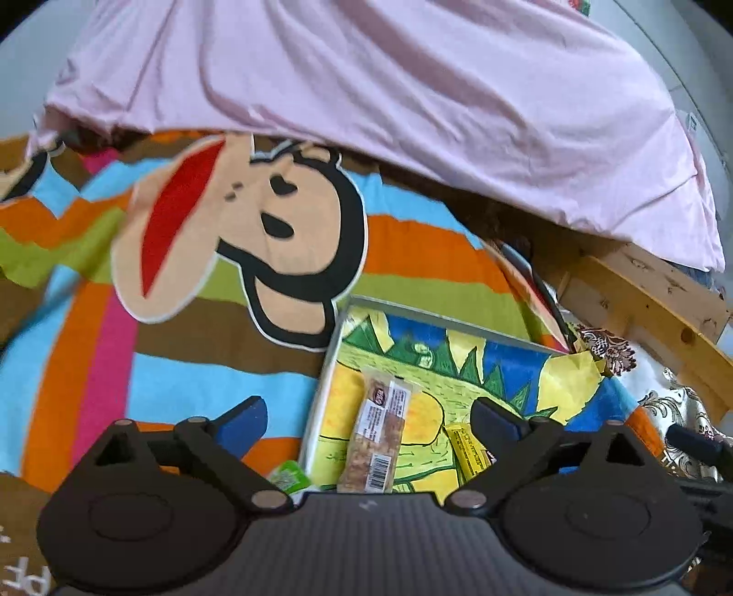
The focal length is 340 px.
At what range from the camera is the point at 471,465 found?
26.2 centimetres

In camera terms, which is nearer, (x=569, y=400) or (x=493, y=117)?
(x=569, y=400)

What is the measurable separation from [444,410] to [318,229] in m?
0.25

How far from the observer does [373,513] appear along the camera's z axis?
0.06 metres

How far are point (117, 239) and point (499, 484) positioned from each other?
0.36 meters

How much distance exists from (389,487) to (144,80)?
737 mm

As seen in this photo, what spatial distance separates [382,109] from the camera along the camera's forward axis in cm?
46.5

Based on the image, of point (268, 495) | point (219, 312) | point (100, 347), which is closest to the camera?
point (268, 495)

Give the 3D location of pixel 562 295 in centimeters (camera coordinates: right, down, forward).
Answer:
(42.1, -4.9, 65.2)

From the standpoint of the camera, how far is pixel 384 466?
22.8 centimetres

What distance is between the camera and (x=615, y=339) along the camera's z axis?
0.44 meters

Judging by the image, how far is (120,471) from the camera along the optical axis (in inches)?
2.22

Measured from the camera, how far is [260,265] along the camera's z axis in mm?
337

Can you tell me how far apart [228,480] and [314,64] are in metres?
0.60

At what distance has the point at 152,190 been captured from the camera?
0.30 m

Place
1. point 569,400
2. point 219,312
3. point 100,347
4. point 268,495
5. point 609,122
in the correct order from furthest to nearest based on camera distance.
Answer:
point 609,122 → point 569,400 → point 219,312 → point 100,347 → point 268,495

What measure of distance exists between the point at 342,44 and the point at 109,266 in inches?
19.88

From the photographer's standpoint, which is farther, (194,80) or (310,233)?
(194,80)

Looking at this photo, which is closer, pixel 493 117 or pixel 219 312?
pixel 219 312

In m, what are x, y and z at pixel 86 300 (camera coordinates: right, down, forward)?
(-0.254, -0.016, 0.227)

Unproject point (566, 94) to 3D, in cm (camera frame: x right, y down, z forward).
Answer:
(34.5, -39.0, 42.3)

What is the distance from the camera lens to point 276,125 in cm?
43.8

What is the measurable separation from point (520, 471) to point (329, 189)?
42.5 cm
